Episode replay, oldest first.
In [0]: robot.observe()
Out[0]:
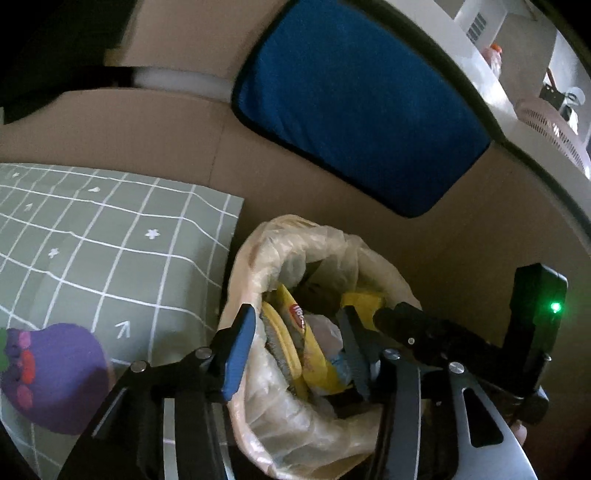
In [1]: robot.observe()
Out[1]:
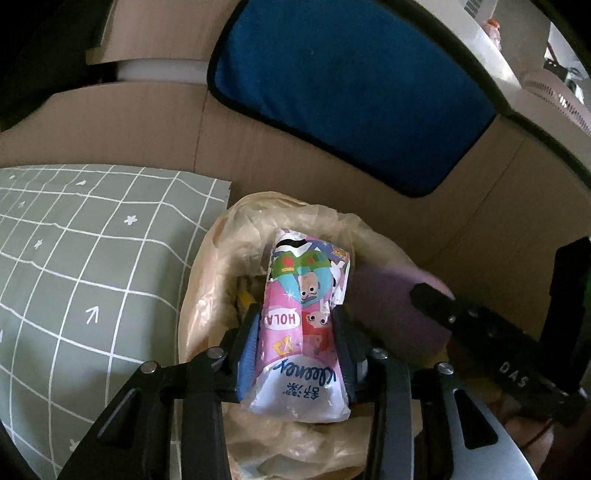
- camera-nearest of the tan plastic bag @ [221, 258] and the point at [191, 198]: The tan plastic bag @ [221, 258].
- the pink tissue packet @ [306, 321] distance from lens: 10.5 centimetres.
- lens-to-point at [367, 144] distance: 25.1 centimetres.
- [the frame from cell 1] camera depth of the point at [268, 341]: 9.6 centimetres.
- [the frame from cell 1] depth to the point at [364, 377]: 6.8 centimetres.
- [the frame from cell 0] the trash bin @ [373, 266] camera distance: 26.7 centimetres.
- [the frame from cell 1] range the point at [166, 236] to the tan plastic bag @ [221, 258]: 7.9 centimetres.
